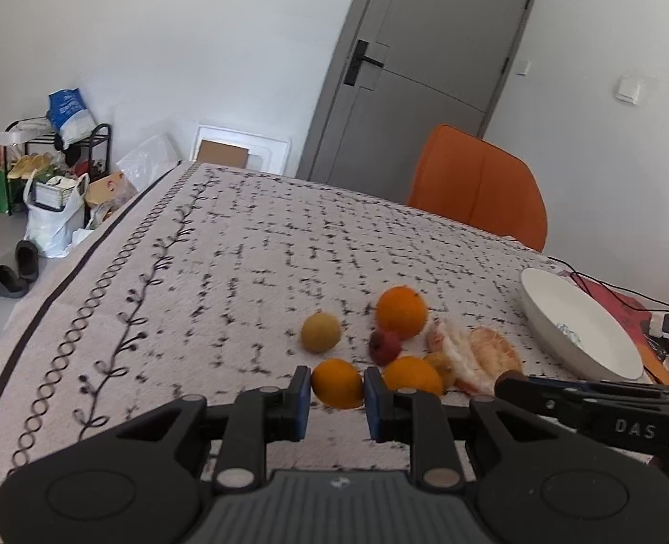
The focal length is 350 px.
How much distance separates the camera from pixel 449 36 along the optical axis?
1.386 m

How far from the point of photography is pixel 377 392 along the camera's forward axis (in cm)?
11.1

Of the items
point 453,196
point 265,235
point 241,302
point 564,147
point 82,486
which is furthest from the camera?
point 564,147

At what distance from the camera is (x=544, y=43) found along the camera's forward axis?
120.7 centimetres

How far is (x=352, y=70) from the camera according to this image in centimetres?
145.4

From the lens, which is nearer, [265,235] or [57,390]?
[57,390]

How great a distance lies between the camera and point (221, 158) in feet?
5.086

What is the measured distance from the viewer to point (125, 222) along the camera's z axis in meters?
0.280

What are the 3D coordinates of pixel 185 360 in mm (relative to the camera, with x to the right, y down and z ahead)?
(-85, 49, 184)

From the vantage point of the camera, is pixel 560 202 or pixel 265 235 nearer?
pixel 265 235

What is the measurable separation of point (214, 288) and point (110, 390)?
0.111 metres

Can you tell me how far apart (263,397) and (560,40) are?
1.815 meters

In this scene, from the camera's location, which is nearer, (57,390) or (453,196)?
(57,390)

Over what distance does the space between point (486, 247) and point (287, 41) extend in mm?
1389

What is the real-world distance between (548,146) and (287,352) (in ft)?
4.825

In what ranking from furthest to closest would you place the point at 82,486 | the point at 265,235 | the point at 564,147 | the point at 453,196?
the point at 564,147 > the point at 453,196 > the point at 265,235 > the point at 82,486

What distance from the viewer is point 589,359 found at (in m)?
0.264

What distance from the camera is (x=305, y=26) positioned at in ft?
4.338

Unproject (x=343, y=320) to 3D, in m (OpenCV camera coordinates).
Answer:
(0.006, 0.036, 0.262)

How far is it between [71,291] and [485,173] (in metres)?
0.932

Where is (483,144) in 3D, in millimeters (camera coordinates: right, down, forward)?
(404, -353, 863)

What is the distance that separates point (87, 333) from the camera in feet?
0.558

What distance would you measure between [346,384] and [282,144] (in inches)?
63.89
